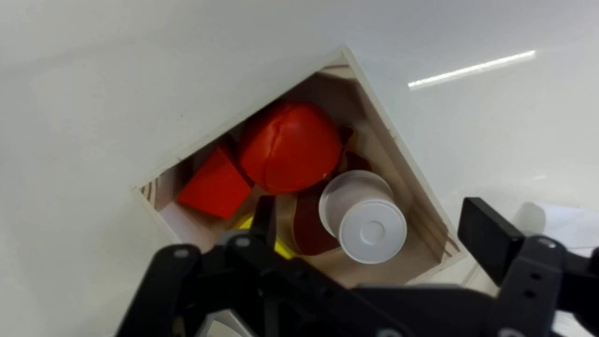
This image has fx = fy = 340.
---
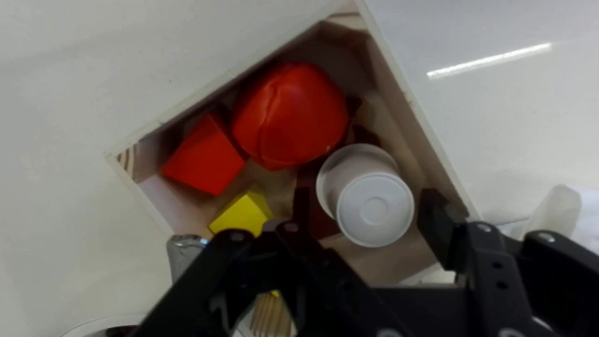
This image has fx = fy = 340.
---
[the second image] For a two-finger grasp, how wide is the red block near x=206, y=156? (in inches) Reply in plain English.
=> The red block near x=206, y=156 has a width of 1.2 in.
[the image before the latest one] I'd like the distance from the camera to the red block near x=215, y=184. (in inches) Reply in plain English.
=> The red block near x=215, y=184 has a depth from the camera of 7.6 in.
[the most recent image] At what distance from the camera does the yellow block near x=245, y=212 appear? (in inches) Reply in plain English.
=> The yellow block near x=245, y=212 appears at a camera distance of 7.4 in.
